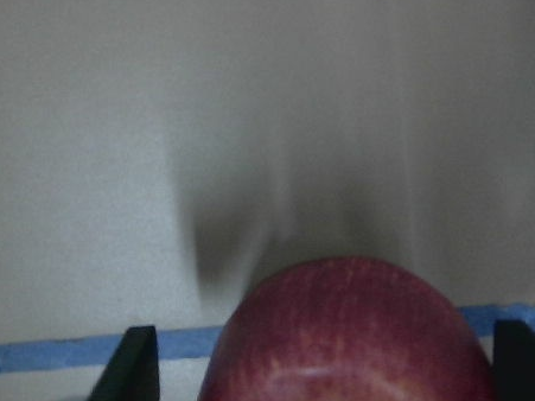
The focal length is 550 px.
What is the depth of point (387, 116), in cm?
15.9
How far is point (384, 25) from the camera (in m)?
0.156
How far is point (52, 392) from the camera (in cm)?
18.0
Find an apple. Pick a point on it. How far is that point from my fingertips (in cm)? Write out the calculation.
Where the fingertips would meet: at (322, 336), depth ≈ 16.0 cm
Apple: at (341, 338), depth ≈ 12.4 cm
Ahead = object depth − fingertip depth = 12.4 − 16.0 = -3.6 cm
Right of the fingertips ≈ 0.1 cm
Down from the fingertips ≈ -1.3 cm
Distance = √(ahead² + right² + down²) = √((-3.6)² + 0.1² + (-1.3)²) = 3.8 cm
